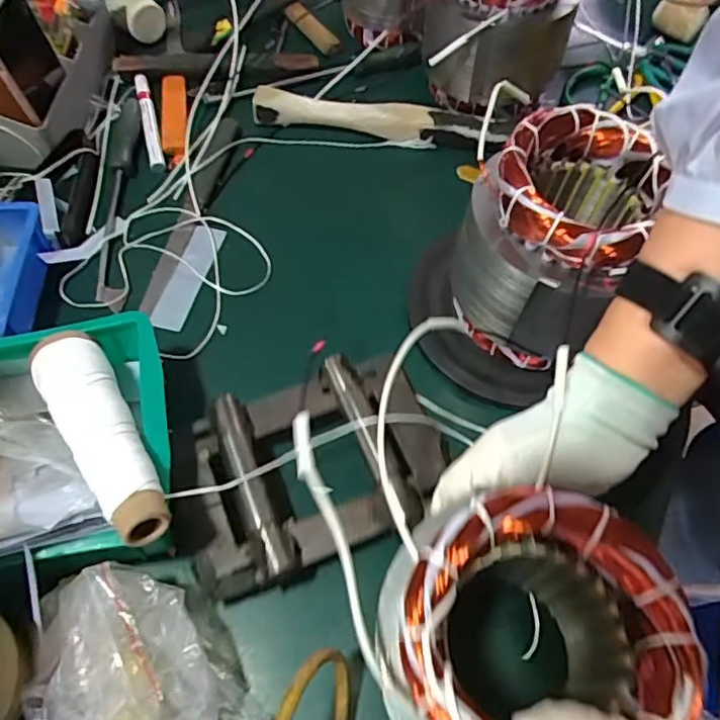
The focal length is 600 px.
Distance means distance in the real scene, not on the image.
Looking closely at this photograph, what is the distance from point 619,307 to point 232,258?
374mm

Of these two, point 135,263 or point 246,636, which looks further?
point 135,263

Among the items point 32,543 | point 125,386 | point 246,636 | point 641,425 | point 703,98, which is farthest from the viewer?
point 125,386

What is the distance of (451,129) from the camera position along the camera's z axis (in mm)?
649

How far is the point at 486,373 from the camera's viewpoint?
1.702ft

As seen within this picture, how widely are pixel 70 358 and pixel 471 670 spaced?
388 mm

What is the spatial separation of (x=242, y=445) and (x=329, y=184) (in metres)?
0.33

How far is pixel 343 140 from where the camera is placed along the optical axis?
0.67 m

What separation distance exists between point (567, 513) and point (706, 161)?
17.9cm

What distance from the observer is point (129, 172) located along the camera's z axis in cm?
61.3

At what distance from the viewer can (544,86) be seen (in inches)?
26.73

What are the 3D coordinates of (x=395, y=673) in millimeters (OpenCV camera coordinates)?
(17, 152, 292)

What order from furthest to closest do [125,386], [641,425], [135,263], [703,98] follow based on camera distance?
1. [135,263]
2. [125,386]
3. [641,425]
4. [703,98]

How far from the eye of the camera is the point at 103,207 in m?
0.59

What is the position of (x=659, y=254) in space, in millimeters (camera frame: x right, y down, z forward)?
(152, -53, 304)

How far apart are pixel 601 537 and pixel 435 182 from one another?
44.7 centimetres

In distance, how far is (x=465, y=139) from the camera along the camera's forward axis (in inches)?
25.78

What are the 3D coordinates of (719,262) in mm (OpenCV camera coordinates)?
(174, -47, 291)

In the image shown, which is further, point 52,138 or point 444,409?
point 52,138

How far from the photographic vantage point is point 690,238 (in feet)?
0.96

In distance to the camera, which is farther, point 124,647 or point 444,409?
point 444,409

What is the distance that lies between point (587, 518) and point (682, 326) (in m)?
0.10

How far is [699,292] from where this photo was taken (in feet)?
0.96
